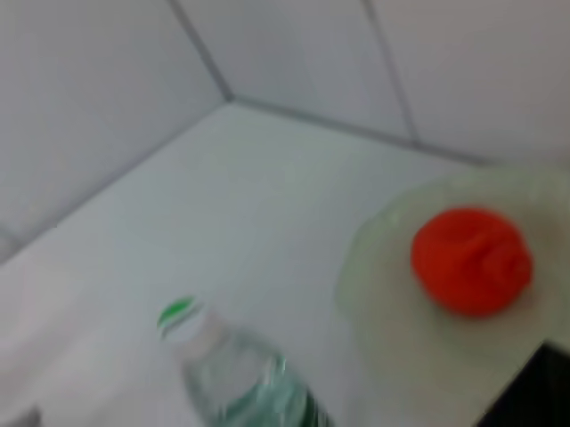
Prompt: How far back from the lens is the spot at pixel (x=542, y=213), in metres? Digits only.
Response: 0.435

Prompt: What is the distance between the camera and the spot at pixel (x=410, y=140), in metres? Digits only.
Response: 0.599

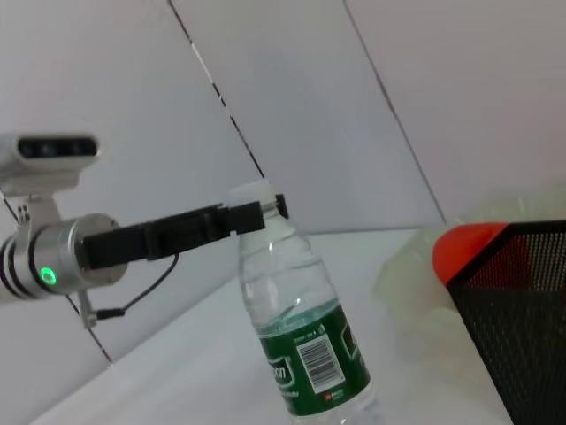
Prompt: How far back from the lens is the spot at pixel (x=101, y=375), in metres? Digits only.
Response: 0.873

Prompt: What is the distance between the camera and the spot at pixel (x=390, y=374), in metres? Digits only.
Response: 0.471

